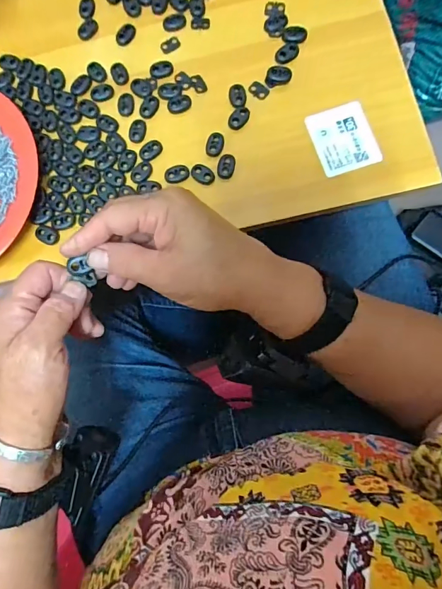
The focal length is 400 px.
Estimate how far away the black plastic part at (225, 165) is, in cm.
34.8
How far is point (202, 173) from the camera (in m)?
0.346
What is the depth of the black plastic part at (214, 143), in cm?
35.0
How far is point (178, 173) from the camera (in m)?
0.349
